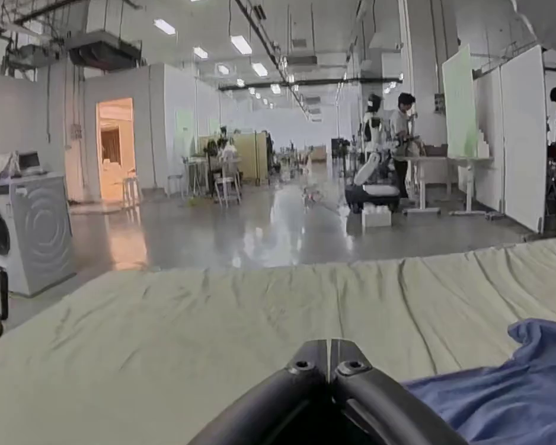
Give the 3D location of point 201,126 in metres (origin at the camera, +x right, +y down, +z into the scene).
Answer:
(-1.838, -2.202, 7.610)

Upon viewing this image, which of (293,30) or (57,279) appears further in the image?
(293,30)

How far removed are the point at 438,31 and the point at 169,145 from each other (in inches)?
234.37

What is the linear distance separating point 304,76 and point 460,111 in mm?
4525

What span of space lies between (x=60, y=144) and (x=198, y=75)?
142.21 inches

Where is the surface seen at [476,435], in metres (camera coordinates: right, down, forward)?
(0.275, 0.324, 0.375)

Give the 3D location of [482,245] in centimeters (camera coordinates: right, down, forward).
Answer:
(178.7, 23.0, 259.9)

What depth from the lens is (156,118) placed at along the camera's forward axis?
686.4cm

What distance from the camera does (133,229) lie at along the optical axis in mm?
4533

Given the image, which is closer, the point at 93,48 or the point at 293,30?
the point at 93,48

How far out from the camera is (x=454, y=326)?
0.686 metres

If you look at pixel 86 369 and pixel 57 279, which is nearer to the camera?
pixel 86 369

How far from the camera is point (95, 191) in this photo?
7000mm

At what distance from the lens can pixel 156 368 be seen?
0.647 metres

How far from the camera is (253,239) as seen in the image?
3.680 m

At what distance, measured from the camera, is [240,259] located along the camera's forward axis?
9.907ft

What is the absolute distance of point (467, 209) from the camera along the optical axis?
366.6 cm

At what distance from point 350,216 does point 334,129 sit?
3774mm

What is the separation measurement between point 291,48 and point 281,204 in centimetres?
455.9

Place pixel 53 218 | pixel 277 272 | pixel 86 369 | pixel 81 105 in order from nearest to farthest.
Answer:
pixel 86 369 < pixel 277 272 < pixel 53 218 < pixel 81 105

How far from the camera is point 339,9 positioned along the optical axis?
22.796ft

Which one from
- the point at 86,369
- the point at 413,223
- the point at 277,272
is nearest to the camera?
the point at 86,369

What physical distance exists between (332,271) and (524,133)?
280.7cm
